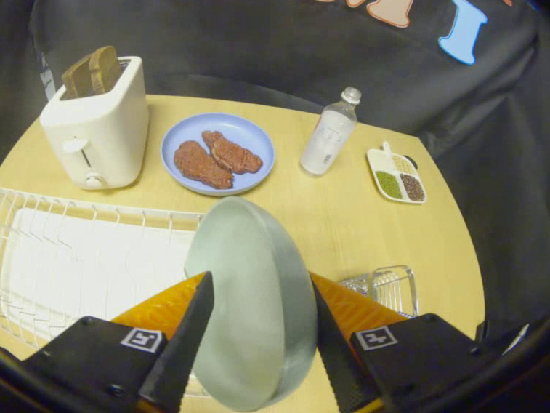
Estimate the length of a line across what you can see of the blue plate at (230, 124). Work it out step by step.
Real size ≈ 21.5 cm
Edges: (160, 154), (275, 154)
Apparent size = 275 − 160 = 115 px
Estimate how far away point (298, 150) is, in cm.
51.8
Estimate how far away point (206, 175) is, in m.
0.392
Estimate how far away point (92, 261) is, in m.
0.251
